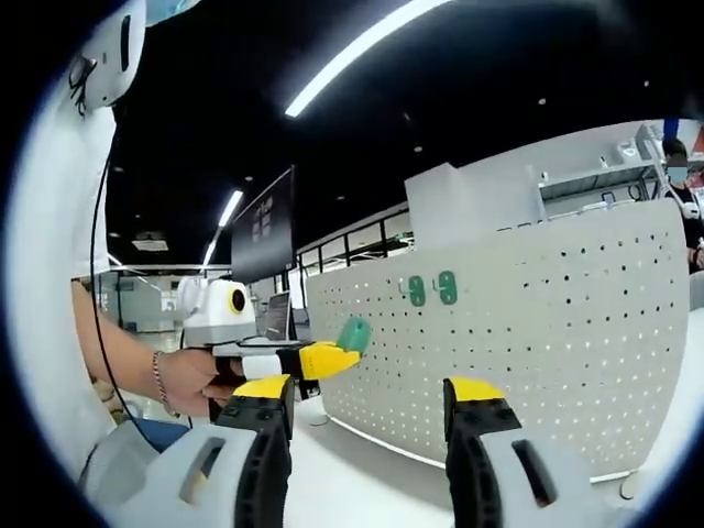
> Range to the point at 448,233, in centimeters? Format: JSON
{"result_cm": 272.0}
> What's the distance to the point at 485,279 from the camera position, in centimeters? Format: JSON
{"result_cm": 25.6}
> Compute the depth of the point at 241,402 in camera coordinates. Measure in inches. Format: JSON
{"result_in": 3.2}
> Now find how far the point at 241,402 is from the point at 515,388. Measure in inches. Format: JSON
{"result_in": 11.5}
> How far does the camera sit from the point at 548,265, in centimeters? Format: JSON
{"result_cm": 19.9}
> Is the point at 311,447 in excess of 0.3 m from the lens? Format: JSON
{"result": true}
